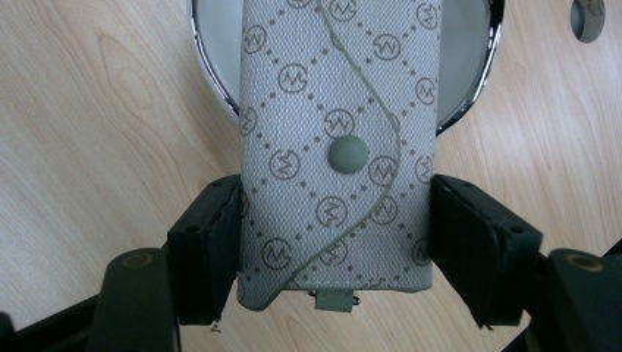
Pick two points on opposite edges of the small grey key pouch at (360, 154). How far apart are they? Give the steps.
Actual size ≈ 5.2 cm
Edges: (243, 152), (431, 156)
Size in the image = √((431 − 243)² + (156 − 152)²) = 188 px
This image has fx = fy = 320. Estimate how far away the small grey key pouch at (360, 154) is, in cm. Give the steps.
Distance = focal length × actual size / size in the image = 320 × 5.2 / 188 = 8.9 cm
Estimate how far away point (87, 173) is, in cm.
18.0
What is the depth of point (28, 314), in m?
0.177
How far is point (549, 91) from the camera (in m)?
0.292
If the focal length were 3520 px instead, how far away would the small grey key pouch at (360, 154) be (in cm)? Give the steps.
Distance = focal length × actual size / size in the image = 3520 × 5.2 / 188 = 97.4 cm
